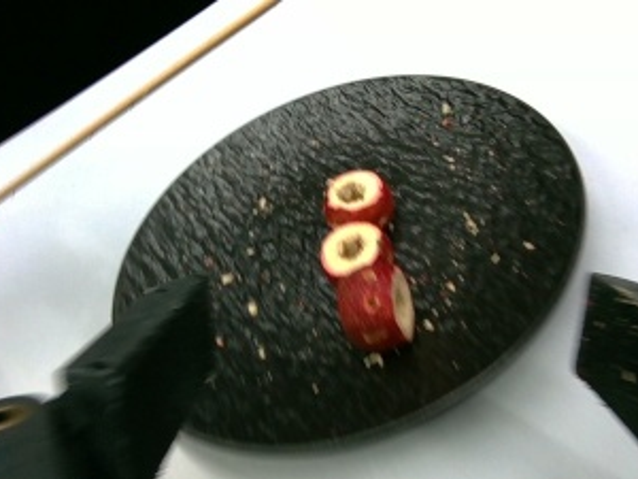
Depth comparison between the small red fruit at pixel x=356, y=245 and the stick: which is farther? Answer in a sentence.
Of the two, the small red fruit at pixel x=356, y=245 and the stick, the farther is the stick.
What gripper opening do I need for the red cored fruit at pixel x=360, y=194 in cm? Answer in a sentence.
A grasp on the red cored fruit at pixel x=360, y=194 requires a jaw opening of about 2.8 cm.
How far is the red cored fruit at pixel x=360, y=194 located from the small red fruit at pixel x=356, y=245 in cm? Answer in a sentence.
The distance separating the red cored fruit at pixel x=360, y=194 and the small red fruit at pixel x=356, y=245 is roughly 2.9 cm.
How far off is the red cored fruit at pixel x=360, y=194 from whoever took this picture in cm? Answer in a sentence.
The camera is separated from the red cored fruit at pixel x=360, y=194 by 20.3 cm.
